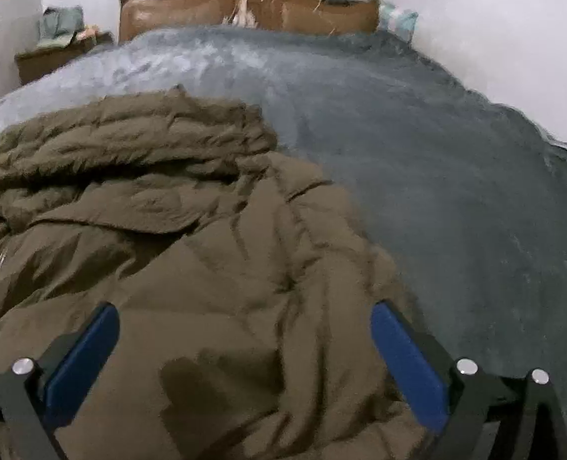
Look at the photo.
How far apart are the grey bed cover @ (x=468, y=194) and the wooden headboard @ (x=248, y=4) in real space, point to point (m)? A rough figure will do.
1.84

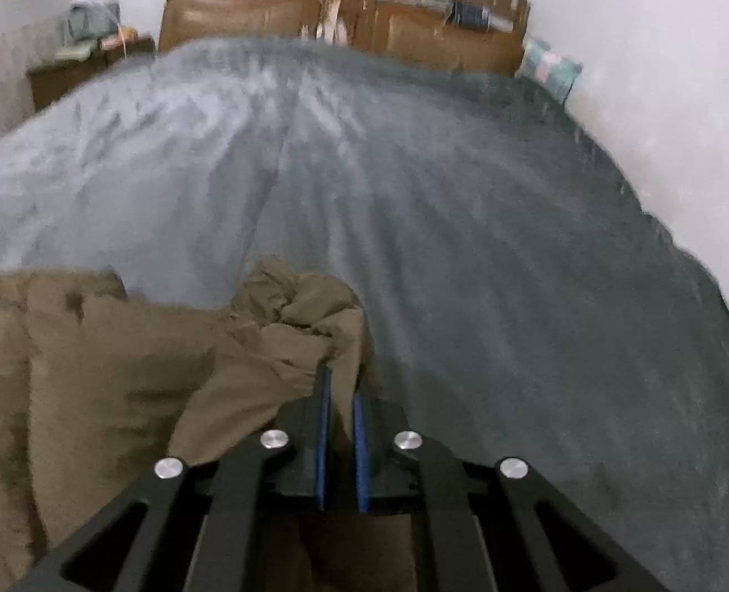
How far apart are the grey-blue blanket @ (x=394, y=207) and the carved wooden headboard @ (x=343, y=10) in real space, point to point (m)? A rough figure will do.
1.31

